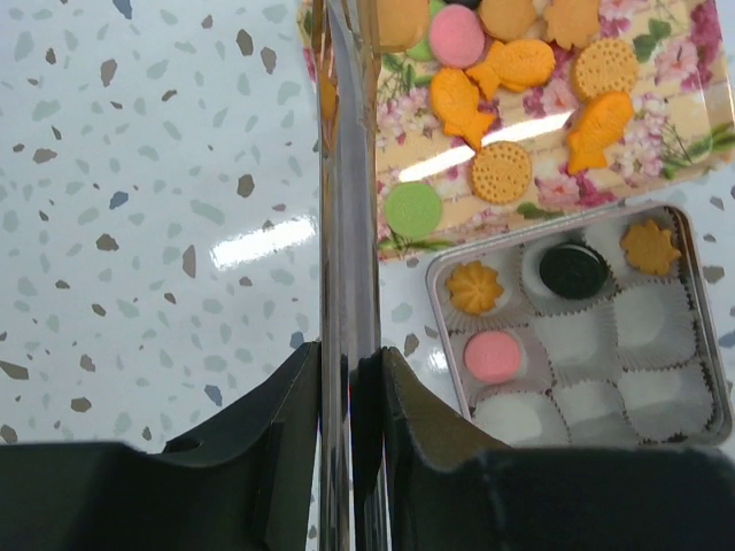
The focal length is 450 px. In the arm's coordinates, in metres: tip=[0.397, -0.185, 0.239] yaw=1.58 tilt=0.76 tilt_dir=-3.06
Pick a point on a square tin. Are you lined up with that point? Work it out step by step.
Square tin: pixel (435, 301)
Going straight down, the gripper lands at: (350, 353)
Gap right in the picture ~ 0.045 m
Gap up in the picture ~ -0.008 m (as if seen from straight overhead; perspective puts the point's pixel above the landing spot)
Picture right, in the arm's axes = (cos(yaw), sin(yaw)) = (cos(1.58), sin(1.58)) = (-0.009, 1.000)
Picture up, in the arm's axes = (-sin(yaw), cos(yaw)) = (-1.000, -0.009)
Move = gap right * picture right + gap up * picture up = 0.045 * (-0.009, 1.000) + (-0.008) * (-1.000, -0.009) = (0.008, 0.045) m
Target = tip + move = (0.397, -0.185) + (0.008, 0.045) = (0.405, -0.140) m
Distance to move = sqrt(0.008**2 + 0.045**2) = 0.046 m
Lined up (within 0.02 m)? 0.046 >= 0.02, so no
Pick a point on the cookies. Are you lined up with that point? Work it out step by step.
Cookies: pixel (502, 173)
Going straight down, the gripper lands at: (350, 353)
Gap right in the picture ~ 0.094 m
Gap up in the picture ~ 0.089 m
Picture right, in the arm's axes = (cos(yaw), sin(yaw)) = (cos(1.58), sin(1.58)) = (-0.009, 1.000)
Picture up, in the arm's axes = (-sin(yaw), cos(yaw)) = (-1.000, -0.009)
Move = gap right * picture right + gap up * picture up = 0.094 * (-0.009, 1.000) + 0.089 * (-1.000, -0.009) = (-0.090, 0.093) m
Target = tip + move = (0.397, -0.185) + (-0.090, 0.093) = (0.307, -0.092) m
Distance to move = sqrt((-0.090)**2 + 0.093**2) = 0.129 m
Lined up (within 0.02 m)? 0.129 >= 0.02, so no
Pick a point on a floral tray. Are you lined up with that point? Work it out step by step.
Floral tray: pixel (677, 109)
Going straight down, the gripper lands at: (350, 353)
Gap right in the picture ~ 0.229 m
Gap up in the picture ~ 0.140 m
Picture right, in the arm's axes = (cos(yaw), sin(yaw)) = (cos(1.58), sin(1.58)) = (-0.009, 1.000)
Picture up, in the arm's axes = (-sin(yaw), cos(yaw)) = (-1.000, -0.009)
Move = gap right * picture right + gap up * picture up = 0.229 * (-0.009, 1.000) + 0.140 * (-1.000, -0.009) = (-0.142, 0.228) m
Target = tip + move = (0.397, -0.185) + (-0.142, 0.228) = (0.255, 0.043) m
Distance to move = sqrt((-0.142)**2 + 0.228**2) = 0.269 m
Lined up (within 0.02 m)? 0.269 >= 0.02, so no
